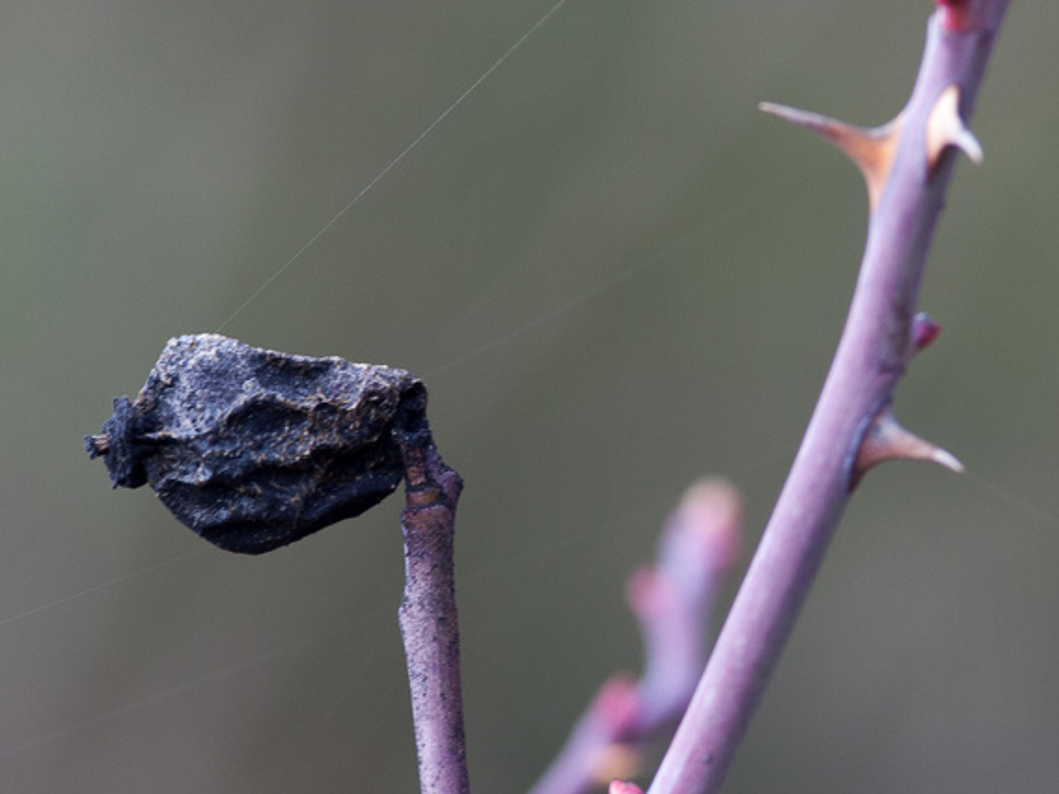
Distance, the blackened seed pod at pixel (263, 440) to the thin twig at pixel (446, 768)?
Approximately 16 mm

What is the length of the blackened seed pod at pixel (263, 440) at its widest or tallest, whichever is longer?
Approximately 15 mm

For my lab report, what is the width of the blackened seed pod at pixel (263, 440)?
Approximately 9 mm

